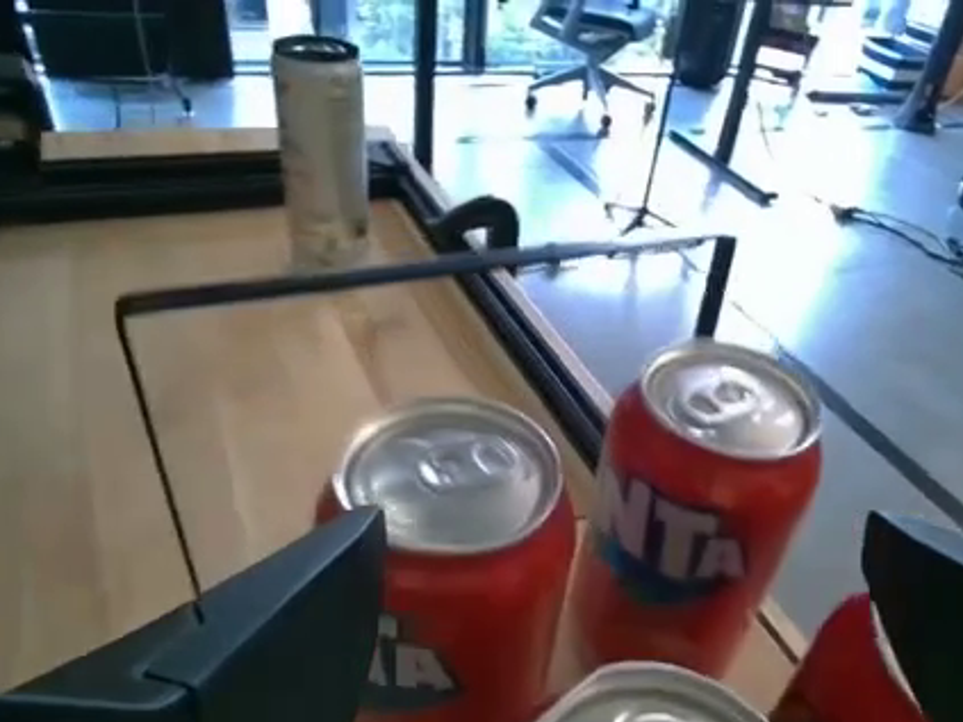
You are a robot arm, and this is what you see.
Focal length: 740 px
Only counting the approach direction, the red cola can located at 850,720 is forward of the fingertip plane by 1.1 inches.
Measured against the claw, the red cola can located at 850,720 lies right.
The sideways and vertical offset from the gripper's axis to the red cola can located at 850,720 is 1.9 inches right and 2.4 inches down.
